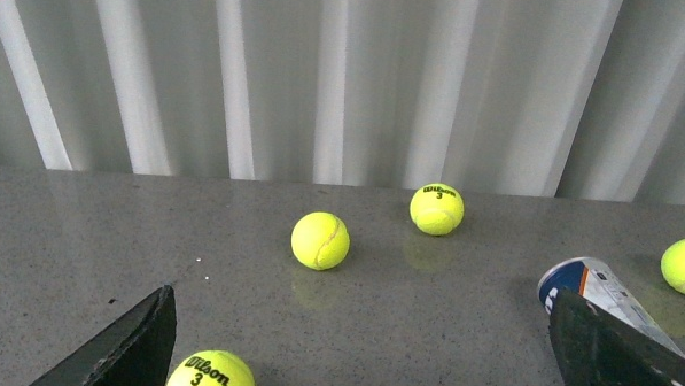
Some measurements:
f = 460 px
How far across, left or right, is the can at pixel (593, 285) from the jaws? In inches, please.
8.9 in to the right

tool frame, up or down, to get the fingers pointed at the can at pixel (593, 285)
down

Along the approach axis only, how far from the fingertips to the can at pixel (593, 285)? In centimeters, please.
22.4 cm

